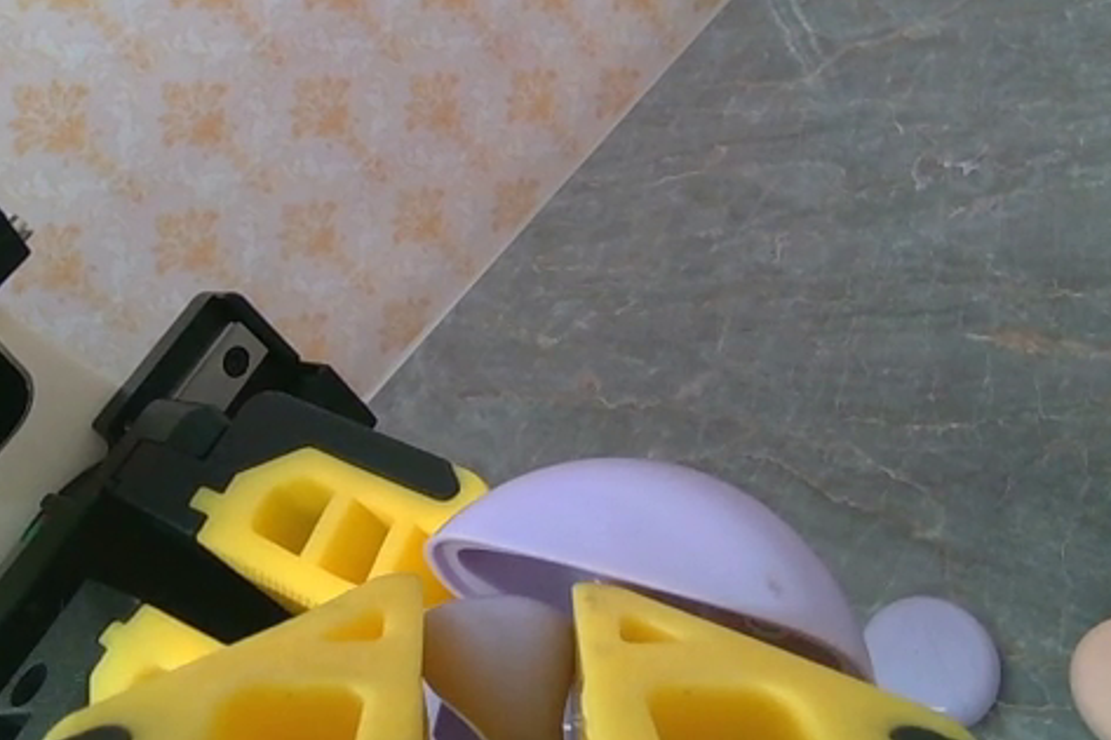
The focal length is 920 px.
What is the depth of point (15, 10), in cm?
58.3
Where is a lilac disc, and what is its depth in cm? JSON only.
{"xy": [933, 654], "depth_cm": 33.4}
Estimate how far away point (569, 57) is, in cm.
80.5
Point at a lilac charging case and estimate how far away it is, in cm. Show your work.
Location: (663, 529)
Endpoints: (465, 509), (836, 585)
Size in the image = sqrt((836 - 465)^2 + (585 - 509)^2) = 379 px
Real size: about 3.9 cm
Distance from the camera = focal length * real size / size in the image = 920 * 3.9 / 379 = 9.5 cm
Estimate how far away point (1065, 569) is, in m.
0.344
